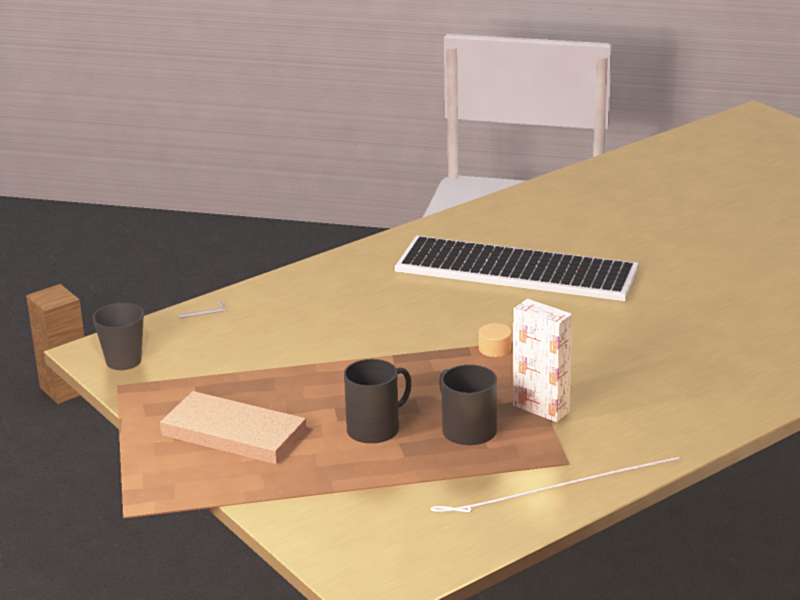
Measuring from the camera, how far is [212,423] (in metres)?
2.709

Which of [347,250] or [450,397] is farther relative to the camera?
[347,250]

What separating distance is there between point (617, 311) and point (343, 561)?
845 mm

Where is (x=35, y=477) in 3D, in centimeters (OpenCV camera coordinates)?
(-88.2, 42.9, 414.7)

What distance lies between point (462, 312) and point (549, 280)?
0.598 feet

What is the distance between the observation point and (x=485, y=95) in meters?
4.364

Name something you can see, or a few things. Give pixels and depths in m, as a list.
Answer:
- keyboard (519, 268): 3.165 m

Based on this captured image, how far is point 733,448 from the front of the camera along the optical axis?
2663 mm

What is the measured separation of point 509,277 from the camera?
3142 millimetres

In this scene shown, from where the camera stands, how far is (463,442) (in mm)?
2684

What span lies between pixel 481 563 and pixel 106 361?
0.834 meters

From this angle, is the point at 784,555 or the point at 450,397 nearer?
the point at 450,397

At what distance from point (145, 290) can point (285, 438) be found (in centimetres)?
237.6

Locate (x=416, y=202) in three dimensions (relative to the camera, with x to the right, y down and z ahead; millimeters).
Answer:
(50, -296, 5209)

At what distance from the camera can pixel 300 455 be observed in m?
2.672

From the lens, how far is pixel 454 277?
124.66 inches

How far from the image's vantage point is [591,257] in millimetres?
3202

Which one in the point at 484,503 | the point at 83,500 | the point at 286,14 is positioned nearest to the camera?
the point at 484,503
